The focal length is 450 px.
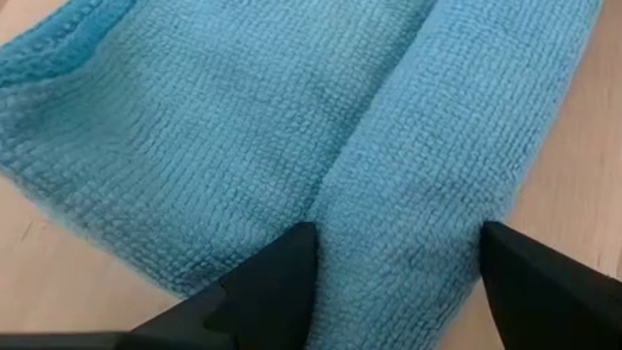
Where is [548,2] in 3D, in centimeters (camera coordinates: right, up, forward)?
(6.0, 4.4, 10.8)

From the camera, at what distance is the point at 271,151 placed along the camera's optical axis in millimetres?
114

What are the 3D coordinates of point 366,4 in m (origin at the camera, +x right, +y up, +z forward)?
(0.015, 0.046, 0.119)

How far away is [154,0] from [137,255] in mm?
66

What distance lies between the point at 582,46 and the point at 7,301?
0.150m

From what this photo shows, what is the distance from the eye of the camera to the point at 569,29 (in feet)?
0.353

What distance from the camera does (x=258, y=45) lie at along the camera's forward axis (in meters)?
0.119

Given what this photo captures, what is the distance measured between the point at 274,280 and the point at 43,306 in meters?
0.064

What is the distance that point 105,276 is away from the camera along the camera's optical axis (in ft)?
0.362

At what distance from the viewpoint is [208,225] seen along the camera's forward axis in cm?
11.0

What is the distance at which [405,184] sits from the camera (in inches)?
4.06

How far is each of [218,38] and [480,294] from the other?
0.094 meters

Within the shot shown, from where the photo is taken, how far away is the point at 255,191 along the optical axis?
11.2cm

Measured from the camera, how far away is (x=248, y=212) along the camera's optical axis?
11.1 centimetres

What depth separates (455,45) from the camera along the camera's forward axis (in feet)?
0.355

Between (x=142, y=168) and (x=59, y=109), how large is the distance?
0.98 inches

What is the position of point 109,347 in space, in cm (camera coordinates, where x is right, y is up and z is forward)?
(-1.5, -1.3, 3.7)

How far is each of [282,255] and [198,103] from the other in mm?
51
